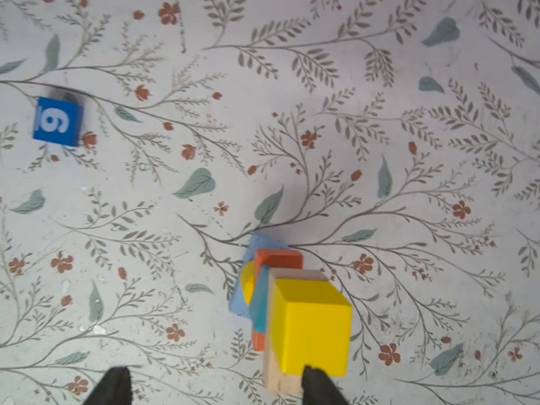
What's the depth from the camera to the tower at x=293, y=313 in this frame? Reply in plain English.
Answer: It's roughly 152 mm from the lens.
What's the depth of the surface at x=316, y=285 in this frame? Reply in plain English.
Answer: It's roughly 175 mm from the lens.
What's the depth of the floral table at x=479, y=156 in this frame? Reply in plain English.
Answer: It's roughly 317 mm from the lens.
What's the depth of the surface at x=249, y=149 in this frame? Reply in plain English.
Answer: It's roughly 280 mm from the lens.
